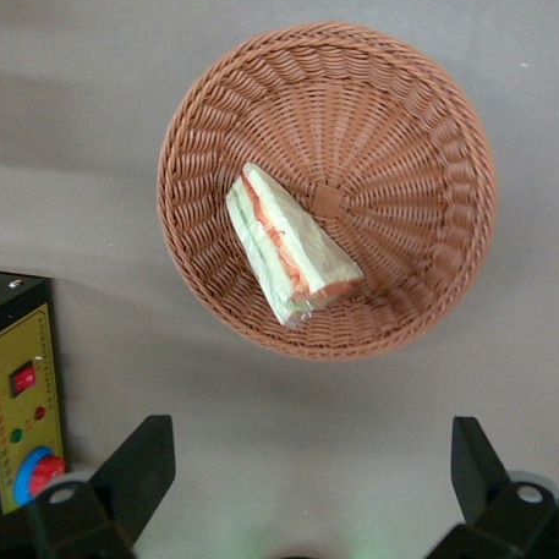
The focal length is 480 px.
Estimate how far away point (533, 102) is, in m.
0.424
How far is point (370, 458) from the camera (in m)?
0.563
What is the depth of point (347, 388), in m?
0.532
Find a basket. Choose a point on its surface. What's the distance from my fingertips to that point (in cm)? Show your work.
Where the fingertips would meet: at (316, 423), depth ~ 16.3 cm
Basket: at (350, 118), depth ~ 42.4 cm
Ahead = object depth - fingertip depth = 42.4 - 16.3 = 26.1 cm
Right of the fingertips ~ 1.1 cm
Down from the fingertips ~ -19.0 cm
Total distance = sqrt(ahead**2 + right**2 + down**2) = sqrt(26.1**2 + 1.1**2 + (-19.0)**2) = 32.3 cm
